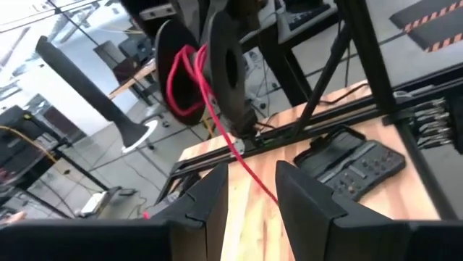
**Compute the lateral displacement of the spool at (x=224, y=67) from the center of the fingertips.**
left 1.6 centimetres

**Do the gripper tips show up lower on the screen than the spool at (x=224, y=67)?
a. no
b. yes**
b. yes

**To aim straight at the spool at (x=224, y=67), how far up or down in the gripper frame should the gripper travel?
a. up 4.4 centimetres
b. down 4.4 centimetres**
a. up 4.4 centimetres

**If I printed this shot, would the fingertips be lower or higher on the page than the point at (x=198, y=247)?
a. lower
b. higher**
b. higher

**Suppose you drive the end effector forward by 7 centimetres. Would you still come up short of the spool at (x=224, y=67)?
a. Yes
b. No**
b. No

